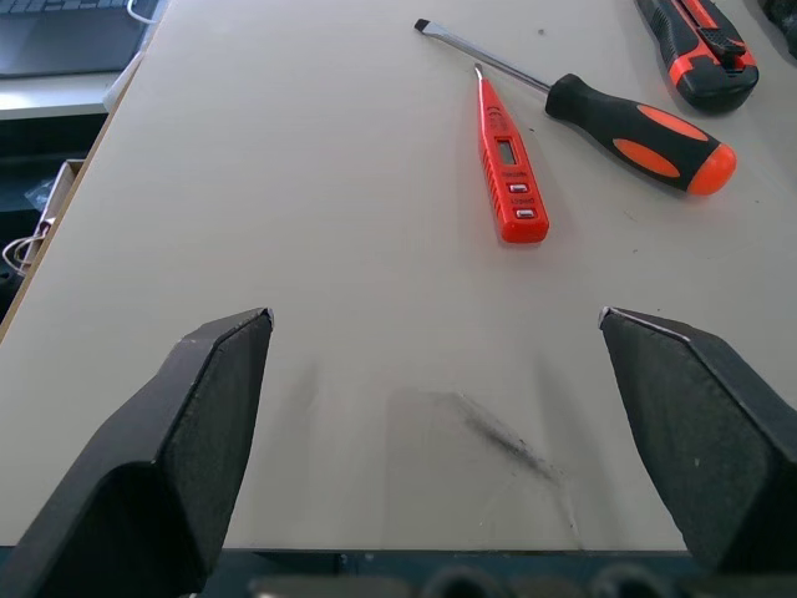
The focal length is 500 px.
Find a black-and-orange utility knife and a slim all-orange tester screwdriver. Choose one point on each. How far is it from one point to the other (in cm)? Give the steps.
Black-and-orange utility knife: pixel (710, 62), depth ≈ 21.5 cm
Slim all-orange tester screwdriver: pixel (521, 217), depth ≈ 17.8 cm
Offset across the image ≈ 12.0 cm
Depth offset = 21.5 - 17.8 = 3.7 cm
Straight-line distance = √(offset across the image² + depth offset²) = √(12.0² + 3.7²) = 12.6 cm
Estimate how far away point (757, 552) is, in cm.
6.0
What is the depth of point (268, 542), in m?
0.13
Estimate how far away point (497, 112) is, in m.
0.21
